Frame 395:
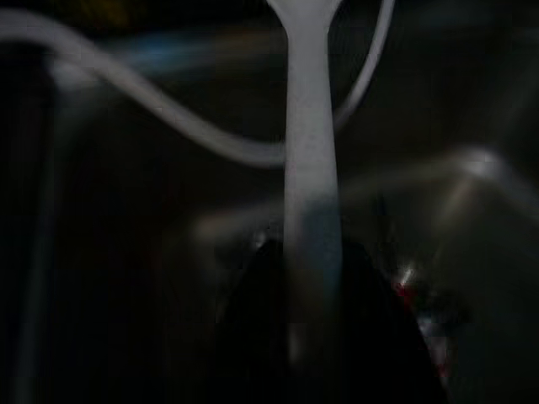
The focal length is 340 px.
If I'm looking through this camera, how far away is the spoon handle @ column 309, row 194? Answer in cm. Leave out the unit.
10.6
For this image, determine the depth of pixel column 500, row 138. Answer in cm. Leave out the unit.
42.7
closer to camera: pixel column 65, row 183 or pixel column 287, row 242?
pixel column 287, row 242
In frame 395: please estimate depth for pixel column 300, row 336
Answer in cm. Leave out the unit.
8.3
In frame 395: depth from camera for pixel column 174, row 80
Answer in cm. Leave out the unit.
26.4
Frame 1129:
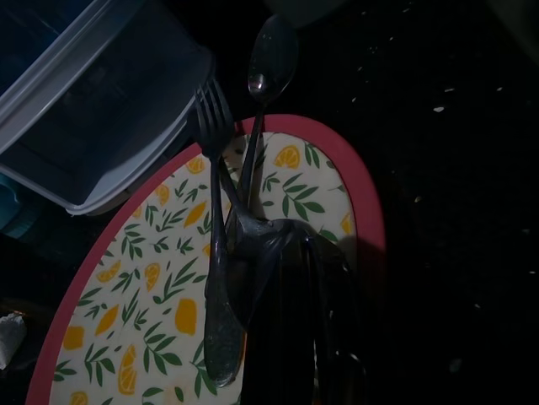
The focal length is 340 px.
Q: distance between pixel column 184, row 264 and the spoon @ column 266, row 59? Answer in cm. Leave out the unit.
13.4
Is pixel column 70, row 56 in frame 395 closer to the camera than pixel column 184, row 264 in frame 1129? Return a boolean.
False
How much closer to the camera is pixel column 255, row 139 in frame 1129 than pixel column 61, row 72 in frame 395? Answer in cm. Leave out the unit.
4.8
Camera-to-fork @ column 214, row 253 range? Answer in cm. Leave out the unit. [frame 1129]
15.3
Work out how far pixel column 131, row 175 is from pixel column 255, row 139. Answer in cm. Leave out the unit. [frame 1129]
14.9
